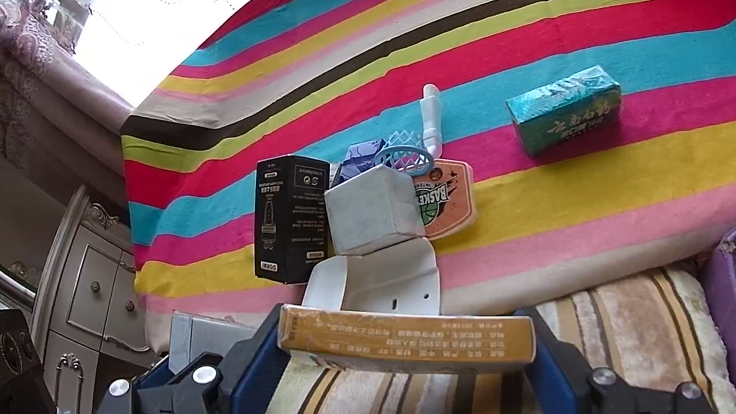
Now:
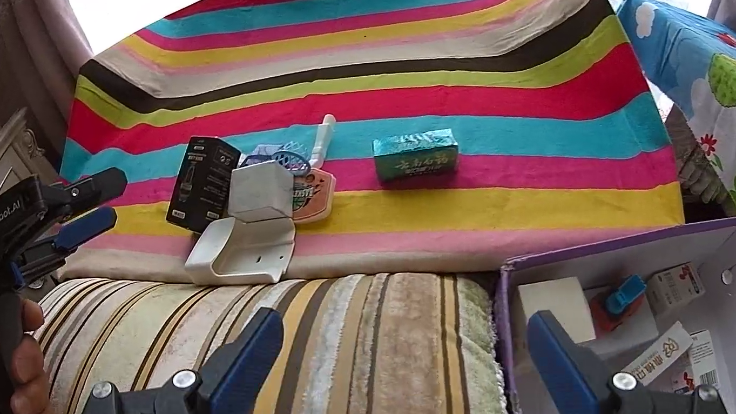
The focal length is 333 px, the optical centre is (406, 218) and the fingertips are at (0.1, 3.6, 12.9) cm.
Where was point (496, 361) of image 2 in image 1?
[732, 384]
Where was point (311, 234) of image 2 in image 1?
[458, 252]
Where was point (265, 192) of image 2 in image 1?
[380, 216]
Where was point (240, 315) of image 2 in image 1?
[404, 399]
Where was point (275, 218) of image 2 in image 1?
[402, 242]
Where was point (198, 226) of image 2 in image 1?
[300, 275]
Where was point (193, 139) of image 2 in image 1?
[263, 165]
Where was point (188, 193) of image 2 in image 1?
[274, 237]
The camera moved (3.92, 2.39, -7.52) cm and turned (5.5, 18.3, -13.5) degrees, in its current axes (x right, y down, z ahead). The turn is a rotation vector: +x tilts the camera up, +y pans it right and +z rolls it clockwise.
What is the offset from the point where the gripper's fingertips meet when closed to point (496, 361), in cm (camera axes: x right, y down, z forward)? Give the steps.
In image 1: (732, 384)
Lens distortion: too large to triangulate
Depth by eye ~ 18.9 cm
Right of the camera ~ 5.6 cm
Down from the camera ~ 8.9 cm
From the fingertips = (right, down, depth) - fingertips = (5.6, 8.9, 18.9) - (0.1, 3.6, 12.9) = (5.5, 5.3, 6.0) cm
If I closed now, would that point be between the fingertips? no
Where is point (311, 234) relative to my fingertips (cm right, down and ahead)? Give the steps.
In image 1: (458, 252)
Lens distortion: small
With the camera's turn undone = (458, 252) rotated by (-5.5, -18.3, 13.5) degrees = (338, 284)
Disparity in y = 284 - 234 = 50 px
Pixels from centre = 284 - 218 = 66 px
Depth = (focal length * move down - pixels from centre * move ahead) / disparity = (333 * 2.39 - 66 * (-7.52)) / 50 = (795.87 - (-496.32)) / 50 = 1292.19 / 50 = 25.8 cm
Right of the camera ~ -7.6 cm
Down from the camera ~ 1.3 cm
From the fingertips = (right, down, depth) - fingertips = (-7.6, 1.3, 25.8) - (0.1, 3.6, 12.9) = (-7.7, -2.3, 12.9) cm
If I closed now, would that point be between the fingertips? no
